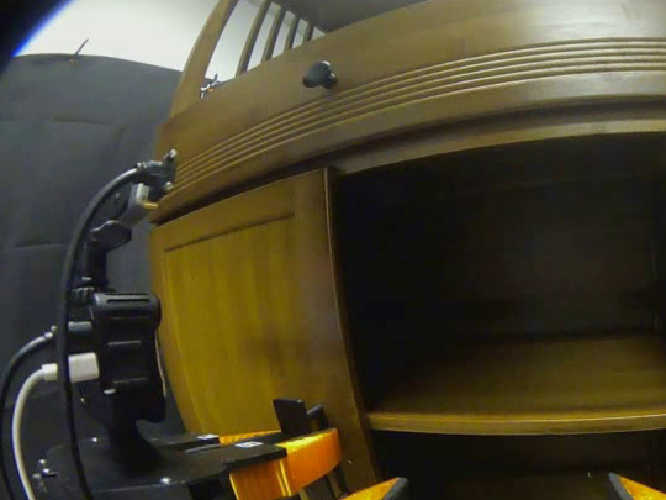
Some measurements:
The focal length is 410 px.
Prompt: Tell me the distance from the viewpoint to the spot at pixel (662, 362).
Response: It's about 25.0 centimetres away.

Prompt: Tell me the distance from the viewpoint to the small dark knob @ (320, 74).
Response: It's about 27.9 centimetres away.

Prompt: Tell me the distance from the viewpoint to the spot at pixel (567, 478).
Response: It's about 44.1 centimetres away.

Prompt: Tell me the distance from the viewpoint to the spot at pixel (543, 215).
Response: It's about 50.5 centimetres away.

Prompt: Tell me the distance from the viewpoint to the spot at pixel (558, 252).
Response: It's about 49.1 centimetres away.

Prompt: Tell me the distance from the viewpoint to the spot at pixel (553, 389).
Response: It's about 25.8 centimetres away.

